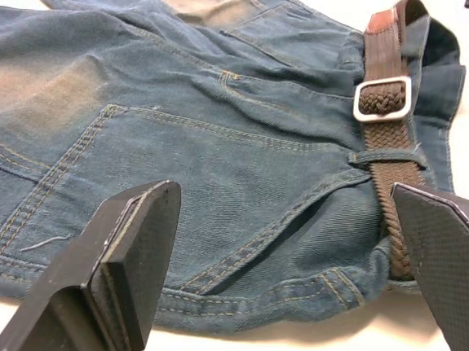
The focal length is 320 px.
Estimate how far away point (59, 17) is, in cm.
33.0
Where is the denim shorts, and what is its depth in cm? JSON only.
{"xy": [220, 96], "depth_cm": 28.4}
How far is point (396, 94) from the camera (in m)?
0.24
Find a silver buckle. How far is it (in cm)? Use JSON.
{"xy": [373, 118], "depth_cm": 24.4}
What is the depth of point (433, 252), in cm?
8.2
